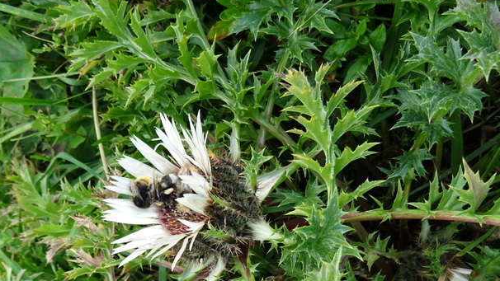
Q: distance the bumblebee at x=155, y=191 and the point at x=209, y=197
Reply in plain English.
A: My estimate is 23 millimeters.
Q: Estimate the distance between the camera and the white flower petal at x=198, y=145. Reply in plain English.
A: It's roughly 214 millimeters from the lens.
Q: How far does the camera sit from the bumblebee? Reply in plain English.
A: 217 millimeters from the camera.
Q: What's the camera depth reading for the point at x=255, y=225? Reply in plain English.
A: Roughly 212 millimeters.
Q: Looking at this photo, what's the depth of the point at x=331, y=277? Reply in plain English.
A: I'd say 202 millimeters.
